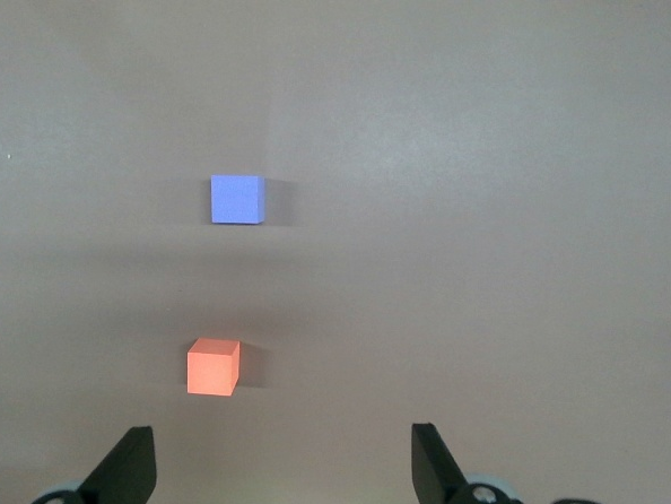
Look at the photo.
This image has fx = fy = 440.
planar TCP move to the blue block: left 3.1 inches, then up 4.4 inches
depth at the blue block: 21.8 inches
